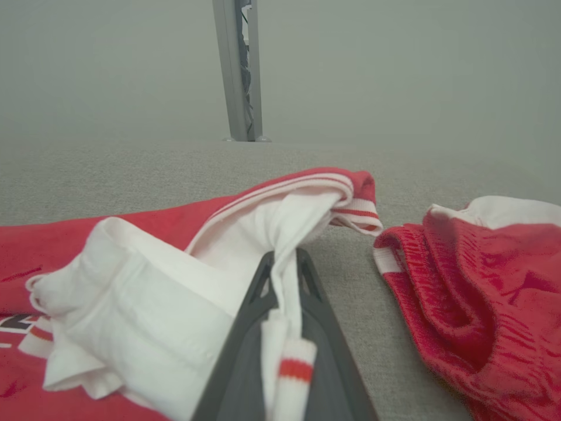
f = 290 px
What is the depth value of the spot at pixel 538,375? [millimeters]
Around 87 millimeters
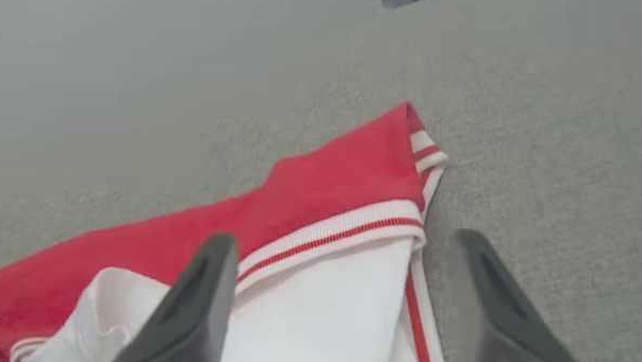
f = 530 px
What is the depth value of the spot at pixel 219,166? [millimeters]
Around 303 millimeters
